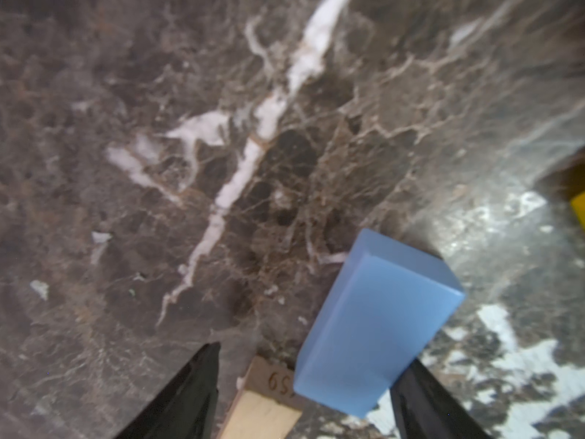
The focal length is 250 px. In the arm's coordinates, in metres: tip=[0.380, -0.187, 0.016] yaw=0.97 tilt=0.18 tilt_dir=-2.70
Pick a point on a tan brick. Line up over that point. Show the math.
Tan brick: pixel (263, 406)
Going straight down, the gripper lands at: (302, 357)
Gap right in the picture ≈ -0.014 m
Gap up in the picture ≈ -0.017 m
Picture right, in the arm's axes = (cos(yaw), sin(yaw)) = (cos(0.97), sin(0.97)) = (0.565, 0.825)
Picture up, in the arm's axes = (-sin(yaw), cos(yaw)) = (-0.825, 0.565)
Move = gap right × picture right + gap up × picture up = -0.014 × (0.565, 0.825) + (-0.017) × (-0.825, 0.565) = (0.006, -0.021) m
Goal = tip + move = (0.380, -0.187) + (0.006, -0.021) = (0.386, -0.208) m
Length of the move = √(0.006² + (-0.021)²) = 0.022 m
Lined up to begin with (within 0.02 m)? 0.022 ≥ 0.02, so no
